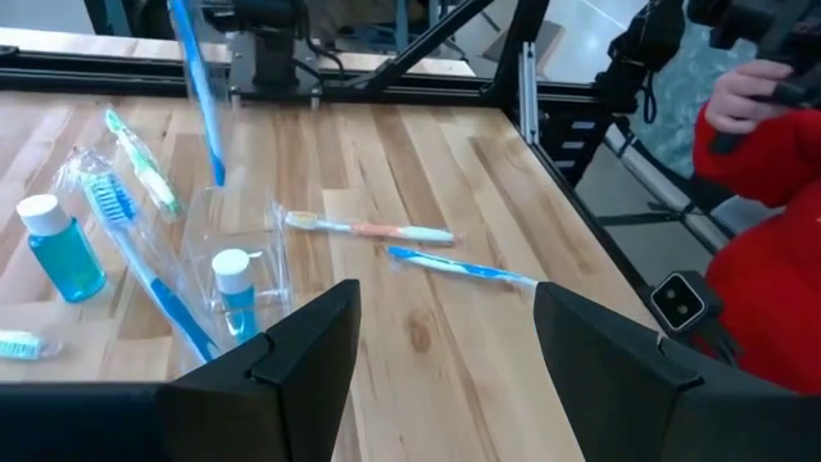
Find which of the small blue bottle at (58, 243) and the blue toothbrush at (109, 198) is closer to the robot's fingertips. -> the blue toothbrush
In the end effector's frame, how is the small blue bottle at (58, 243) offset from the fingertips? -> left: 10.4 inches, then down: 2.0 inches, then forward: 7.0 inches
